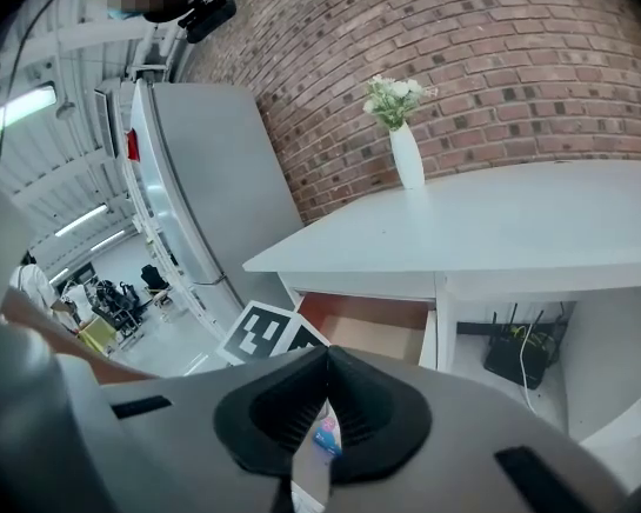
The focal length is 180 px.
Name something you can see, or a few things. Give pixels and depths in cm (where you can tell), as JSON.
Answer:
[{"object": "black router", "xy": [506, 360]}, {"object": "tall grey cabinet", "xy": [211, 188], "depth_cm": 58.8}]

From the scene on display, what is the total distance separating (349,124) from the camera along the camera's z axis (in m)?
0.626

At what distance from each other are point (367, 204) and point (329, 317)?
0.334m

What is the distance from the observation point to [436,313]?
0.203m

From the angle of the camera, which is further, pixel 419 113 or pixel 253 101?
pixel 253 101

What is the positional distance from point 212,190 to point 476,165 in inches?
36.66

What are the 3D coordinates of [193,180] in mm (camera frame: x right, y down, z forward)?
(-446, -267, 538)

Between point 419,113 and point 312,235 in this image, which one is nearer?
point 312,235

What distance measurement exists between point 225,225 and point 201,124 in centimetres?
42.4

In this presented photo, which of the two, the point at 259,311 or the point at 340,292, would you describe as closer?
the point at 259,311

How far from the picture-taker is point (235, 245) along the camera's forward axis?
0.655m

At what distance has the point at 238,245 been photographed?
0.663m

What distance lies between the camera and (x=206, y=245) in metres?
0.574

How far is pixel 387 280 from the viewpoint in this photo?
22.5 cm

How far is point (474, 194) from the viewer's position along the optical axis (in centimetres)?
22.8

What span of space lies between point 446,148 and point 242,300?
36.18 inches

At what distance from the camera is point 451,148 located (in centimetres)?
46.9

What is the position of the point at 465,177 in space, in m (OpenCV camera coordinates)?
(0.413, -0.234, 0.405)
